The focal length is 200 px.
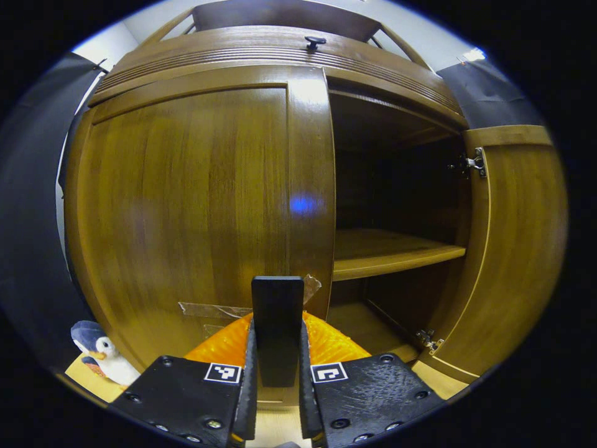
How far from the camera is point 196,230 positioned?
0.134 meters

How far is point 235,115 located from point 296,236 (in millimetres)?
116

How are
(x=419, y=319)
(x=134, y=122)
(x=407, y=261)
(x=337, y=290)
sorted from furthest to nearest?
(x=337, y=290)
(x=419, y=319)
(x=407, y=261)
(x=134, y=122)

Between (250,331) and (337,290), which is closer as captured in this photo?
(250,331)

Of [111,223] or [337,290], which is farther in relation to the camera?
[337,290]

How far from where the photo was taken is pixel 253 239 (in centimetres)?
14.3

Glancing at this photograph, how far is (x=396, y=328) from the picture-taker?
14.55 inches

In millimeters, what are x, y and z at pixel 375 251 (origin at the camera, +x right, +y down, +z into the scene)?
(100, 40, 242)

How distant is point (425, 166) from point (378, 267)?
0.266m

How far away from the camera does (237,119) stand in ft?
0.415

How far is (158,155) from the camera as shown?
119mm

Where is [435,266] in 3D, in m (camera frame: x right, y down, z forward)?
(0.247, 0.084, 0.289)

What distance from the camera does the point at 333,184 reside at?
0.464 feet

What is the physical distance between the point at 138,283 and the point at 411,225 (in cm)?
44.7

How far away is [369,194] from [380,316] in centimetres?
37.8

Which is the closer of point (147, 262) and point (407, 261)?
point (147, 262)

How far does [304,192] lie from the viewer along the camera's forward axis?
0.461 ft

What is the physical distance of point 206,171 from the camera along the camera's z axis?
130mm

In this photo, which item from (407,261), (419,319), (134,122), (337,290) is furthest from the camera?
(337,290)

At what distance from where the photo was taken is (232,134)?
0.128 m

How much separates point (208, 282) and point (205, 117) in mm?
150

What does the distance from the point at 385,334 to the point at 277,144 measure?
49.2 centimetres

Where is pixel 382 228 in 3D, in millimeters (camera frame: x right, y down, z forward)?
(213, 11, 469)
